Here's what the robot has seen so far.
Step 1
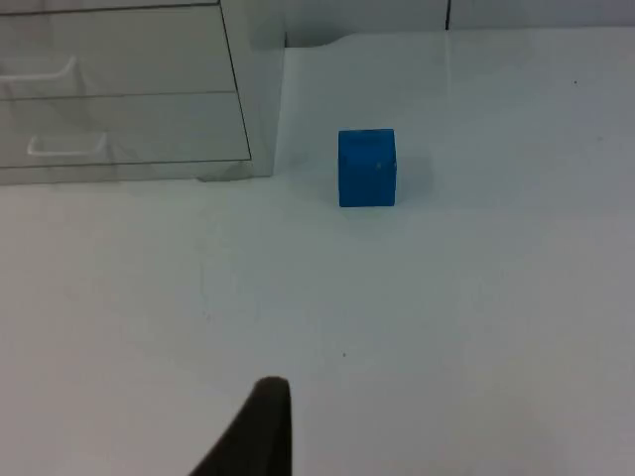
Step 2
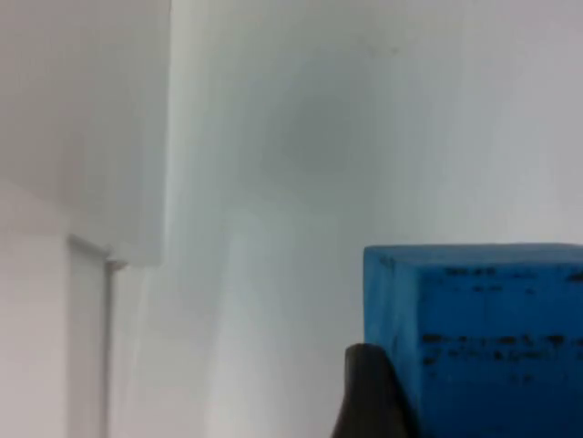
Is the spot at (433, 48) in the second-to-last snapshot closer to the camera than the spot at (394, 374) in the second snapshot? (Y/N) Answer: N.
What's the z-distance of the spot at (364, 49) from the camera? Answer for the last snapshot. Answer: About 0.345 m.
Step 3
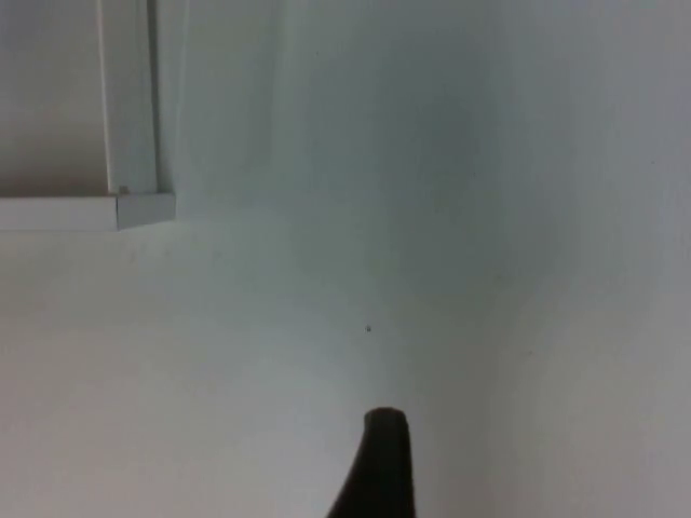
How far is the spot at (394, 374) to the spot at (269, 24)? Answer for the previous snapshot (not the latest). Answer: About 0.290 m.
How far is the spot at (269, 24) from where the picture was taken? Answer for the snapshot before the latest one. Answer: About 0.345 m.
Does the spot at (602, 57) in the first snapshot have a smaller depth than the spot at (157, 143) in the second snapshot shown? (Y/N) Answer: N.
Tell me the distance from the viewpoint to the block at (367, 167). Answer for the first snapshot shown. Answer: About 0.509 m.
